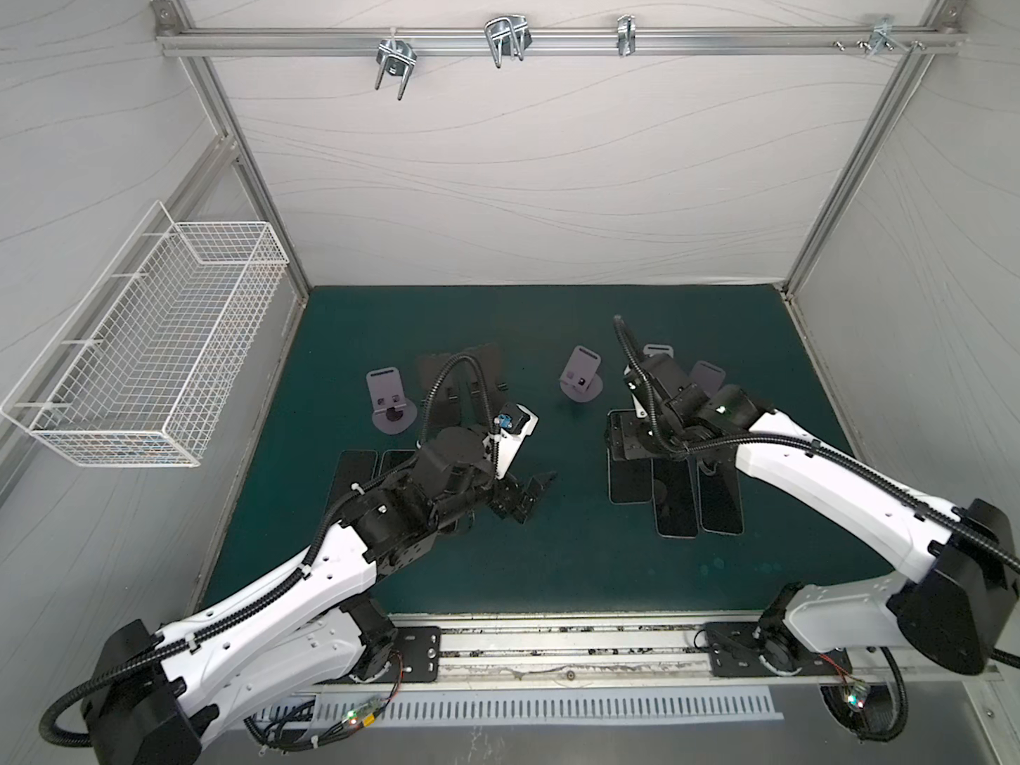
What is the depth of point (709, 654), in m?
0.757
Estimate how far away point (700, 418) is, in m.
0.563
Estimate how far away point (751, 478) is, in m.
0.546
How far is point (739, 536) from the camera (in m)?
0.867
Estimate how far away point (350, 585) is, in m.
0.508
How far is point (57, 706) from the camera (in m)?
0.396
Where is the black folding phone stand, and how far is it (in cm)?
(436, 373), 95.7 cm
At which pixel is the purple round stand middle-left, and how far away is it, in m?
(391, 408), 0.969 m
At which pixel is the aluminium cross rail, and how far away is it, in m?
(919, 40), 0.807 m
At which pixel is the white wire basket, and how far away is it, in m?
(148, 367), 0.698 m
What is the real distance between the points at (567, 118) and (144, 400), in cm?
79.2
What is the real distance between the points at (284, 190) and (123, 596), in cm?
74.6
